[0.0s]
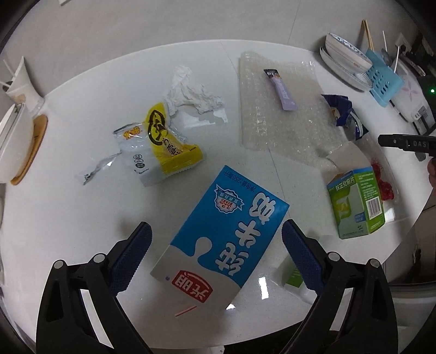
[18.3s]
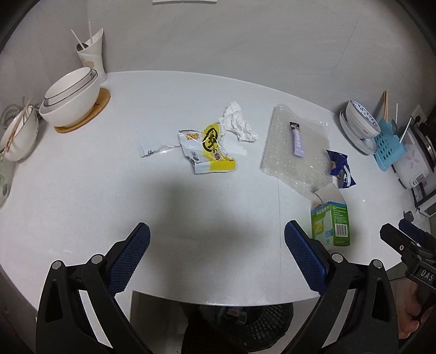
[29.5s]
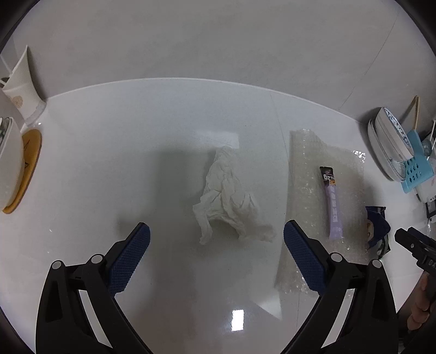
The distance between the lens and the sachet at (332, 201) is 18.2 centimetres.
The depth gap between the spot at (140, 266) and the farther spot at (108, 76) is 9.8 centimetres.
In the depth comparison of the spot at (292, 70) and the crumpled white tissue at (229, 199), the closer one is the crumpled white tissue at (229, 199).
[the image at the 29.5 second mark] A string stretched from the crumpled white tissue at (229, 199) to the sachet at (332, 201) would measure 14.4 centimetres.
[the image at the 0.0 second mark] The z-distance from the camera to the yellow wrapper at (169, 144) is 17.6 centimetres.
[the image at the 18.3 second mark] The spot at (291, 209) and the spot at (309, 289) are 14.5 centimetres apart.
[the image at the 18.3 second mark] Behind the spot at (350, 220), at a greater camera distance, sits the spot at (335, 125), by 16.6 centimetres.
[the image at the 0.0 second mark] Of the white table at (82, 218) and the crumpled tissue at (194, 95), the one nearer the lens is the white table.
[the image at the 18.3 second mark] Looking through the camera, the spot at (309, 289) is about 19.6 centimetres away.
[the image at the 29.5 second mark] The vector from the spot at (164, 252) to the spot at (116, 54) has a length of 32.5 centimetres.
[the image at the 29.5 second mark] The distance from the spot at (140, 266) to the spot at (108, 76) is 33.6 centimetres.
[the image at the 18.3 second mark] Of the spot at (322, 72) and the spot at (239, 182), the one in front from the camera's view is the spot at (239, 182).
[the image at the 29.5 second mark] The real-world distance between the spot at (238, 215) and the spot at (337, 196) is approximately 15.0 centimetres.
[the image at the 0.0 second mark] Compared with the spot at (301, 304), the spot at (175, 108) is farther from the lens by 6.6 centimetres.
